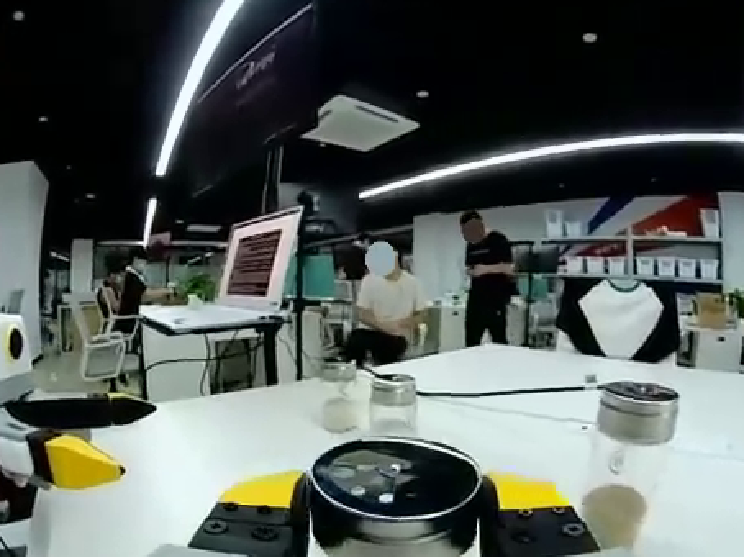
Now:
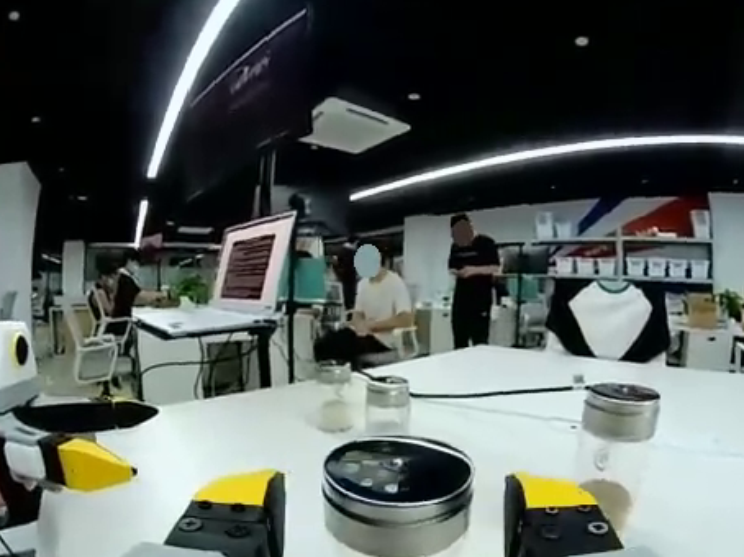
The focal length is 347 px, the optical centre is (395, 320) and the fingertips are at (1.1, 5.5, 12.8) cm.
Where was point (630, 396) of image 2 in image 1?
[647, 396]
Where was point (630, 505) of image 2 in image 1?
[645, 511]
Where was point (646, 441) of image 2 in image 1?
[664, 444]
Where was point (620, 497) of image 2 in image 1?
[635, 503]
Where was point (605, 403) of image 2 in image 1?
[622, 403]
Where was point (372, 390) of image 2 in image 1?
[378, 388]
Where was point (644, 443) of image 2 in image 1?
[662, 445]
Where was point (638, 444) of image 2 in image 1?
[655, 447]
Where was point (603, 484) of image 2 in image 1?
[619, 489]
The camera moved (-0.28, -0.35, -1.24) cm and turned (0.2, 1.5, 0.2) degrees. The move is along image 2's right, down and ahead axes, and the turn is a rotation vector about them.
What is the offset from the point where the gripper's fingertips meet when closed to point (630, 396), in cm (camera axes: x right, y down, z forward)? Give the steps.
Same point in image 1: (647, 396)
Lens distortion: too large to triangulate
Estimated depth ≈ 17.2 cm
Right of the camera ≈ 14.3 cm
Down from the camera ≈ 4.6 cm
Offset = (right, down, depth) - fingertips = (14.3, 4.6, 17.2) - (1.1, 5.5, 12.8) = (13.2, -0.9, 4.4) cm
Would the fingertips close on that exact spot? no
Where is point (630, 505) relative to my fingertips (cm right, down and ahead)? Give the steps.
Same point in image 1: (645, 511)
Lens distortion: too large to triangulate
Estimated depth ≈ 16.8 cm
Right of the camera ≈ 15.8 cm
Down from the camera ≈ 12.4 cm
Offset = (right, down, depth) - fingertips = (15.8, 12.4, 16.8) - (1.1, 5.5, 12.8) = (14.7, 6.9, 4.0) cm
Would the fingertips close on that exact spot? no
